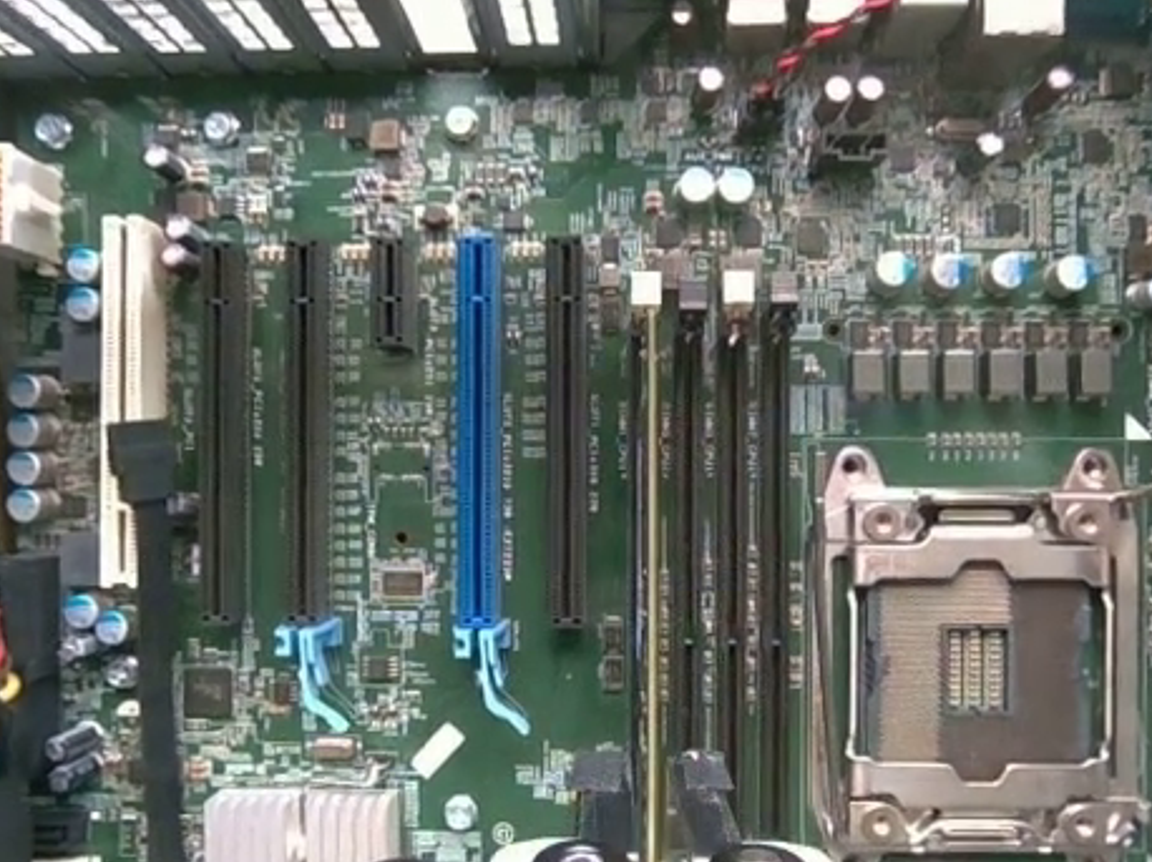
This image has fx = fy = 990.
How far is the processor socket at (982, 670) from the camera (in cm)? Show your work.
True size ≈ 8.4 cm
Endpoints: (982, 488), (982, 853)
Size in the image = 853 - 488 = 365 px
Distance from the camera = focal length × true size / size in the image = 990 × 8.4 / 365 = 22.8 cm
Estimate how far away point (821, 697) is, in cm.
23.2
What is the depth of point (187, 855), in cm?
23.8
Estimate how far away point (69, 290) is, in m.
0.237
